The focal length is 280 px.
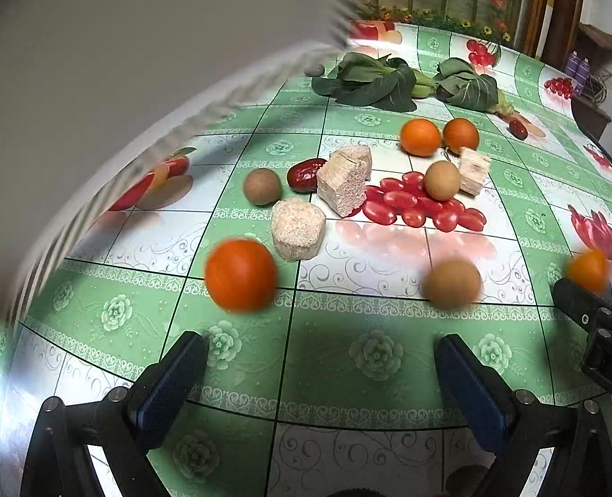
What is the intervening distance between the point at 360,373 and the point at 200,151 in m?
0.20

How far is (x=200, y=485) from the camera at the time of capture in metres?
0.07

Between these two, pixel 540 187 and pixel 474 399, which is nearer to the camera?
pixel 474 399

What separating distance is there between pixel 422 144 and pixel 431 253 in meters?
0.09

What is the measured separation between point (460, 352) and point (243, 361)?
0.09 m

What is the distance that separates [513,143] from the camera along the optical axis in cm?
22.3

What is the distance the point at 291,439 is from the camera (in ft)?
0.29

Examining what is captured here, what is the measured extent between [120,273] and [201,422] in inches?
3.98

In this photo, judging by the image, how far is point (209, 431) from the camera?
0.09 metres

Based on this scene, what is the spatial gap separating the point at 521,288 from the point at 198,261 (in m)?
0.18

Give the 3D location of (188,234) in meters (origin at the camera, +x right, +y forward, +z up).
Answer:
(-0.070, 0.156, 0.009)

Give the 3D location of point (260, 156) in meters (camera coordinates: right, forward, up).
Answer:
(-0.035, 0.200, 0.069)

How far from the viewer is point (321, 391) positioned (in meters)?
0.10

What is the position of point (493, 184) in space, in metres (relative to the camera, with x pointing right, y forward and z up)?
(0.145, 0.177, 0.052)

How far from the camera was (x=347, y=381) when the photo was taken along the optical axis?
0.338ft

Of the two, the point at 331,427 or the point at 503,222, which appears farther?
the point at 503,222

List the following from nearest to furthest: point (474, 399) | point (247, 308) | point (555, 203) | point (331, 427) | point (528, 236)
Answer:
1. point (474, 399)
2. point (331, 427)
3. point (247, 308)
4. point (528, 236)
5. point (555, 203)

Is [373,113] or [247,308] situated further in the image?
[373,113]

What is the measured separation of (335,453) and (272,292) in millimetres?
72

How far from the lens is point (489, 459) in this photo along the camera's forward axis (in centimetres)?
7.2

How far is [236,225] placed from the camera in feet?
0.52

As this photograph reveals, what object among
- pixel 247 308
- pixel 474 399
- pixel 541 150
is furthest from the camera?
pixel 541 150

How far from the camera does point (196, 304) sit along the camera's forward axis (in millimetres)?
128
